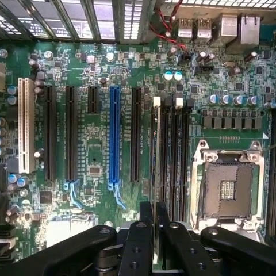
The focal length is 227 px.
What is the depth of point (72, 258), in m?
0.084
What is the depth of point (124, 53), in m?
0.217
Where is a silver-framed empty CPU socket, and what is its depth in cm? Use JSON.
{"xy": [231, 187], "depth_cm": 23.0}
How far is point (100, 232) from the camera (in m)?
0.100
